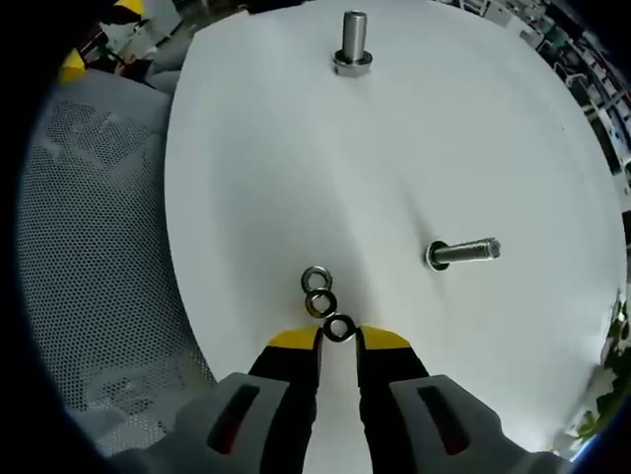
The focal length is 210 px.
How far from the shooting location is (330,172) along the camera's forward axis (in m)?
0.136

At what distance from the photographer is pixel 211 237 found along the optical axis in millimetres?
130

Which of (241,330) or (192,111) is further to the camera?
(192,111)

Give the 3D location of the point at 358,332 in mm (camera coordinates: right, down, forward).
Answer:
(14, 49, 98)

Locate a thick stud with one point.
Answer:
(353, 40)

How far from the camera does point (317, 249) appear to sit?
5.04 inches

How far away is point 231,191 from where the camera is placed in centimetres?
13.5

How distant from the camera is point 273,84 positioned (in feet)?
0.496

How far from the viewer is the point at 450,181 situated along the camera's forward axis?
0.441 feet

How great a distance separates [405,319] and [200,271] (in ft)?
0.473

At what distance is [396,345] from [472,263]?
0.292 feet

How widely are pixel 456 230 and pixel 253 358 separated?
0.548 feet

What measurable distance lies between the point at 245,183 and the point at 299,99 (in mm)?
85

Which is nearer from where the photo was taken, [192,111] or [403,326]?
[403,326]

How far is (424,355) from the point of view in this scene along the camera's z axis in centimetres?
11.6

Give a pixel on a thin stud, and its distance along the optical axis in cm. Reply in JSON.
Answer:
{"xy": [462, 252], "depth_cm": 8.5}

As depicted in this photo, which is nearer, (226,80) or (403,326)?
(403,326)

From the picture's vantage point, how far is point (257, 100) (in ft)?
0.486

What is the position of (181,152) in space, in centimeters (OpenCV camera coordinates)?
(-13.6, -7.5, 14.2)
